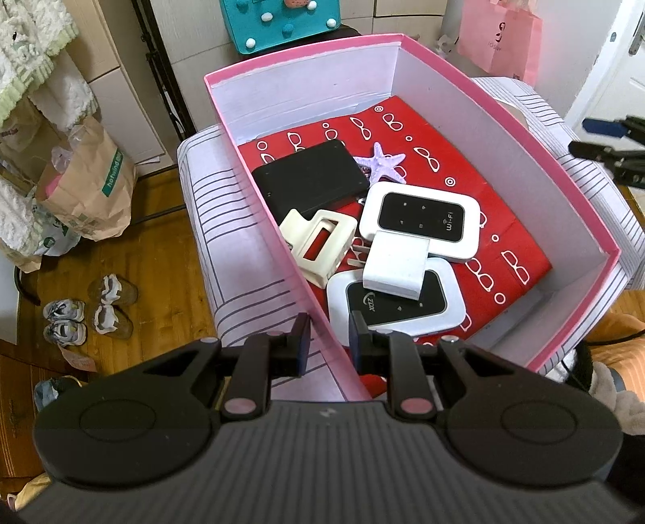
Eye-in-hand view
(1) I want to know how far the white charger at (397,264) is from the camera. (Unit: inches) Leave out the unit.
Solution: 7.9
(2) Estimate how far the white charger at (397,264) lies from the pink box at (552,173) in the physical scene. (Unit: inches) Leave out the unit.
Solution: 5.7
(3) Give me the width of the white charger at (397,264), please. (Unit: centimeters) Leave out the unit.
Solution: 4.0
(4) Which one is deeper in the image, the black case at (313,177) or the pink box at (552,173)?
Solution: black case
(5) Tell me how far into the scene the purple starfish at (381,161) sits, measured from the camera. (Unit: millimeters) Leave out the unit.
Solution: 272
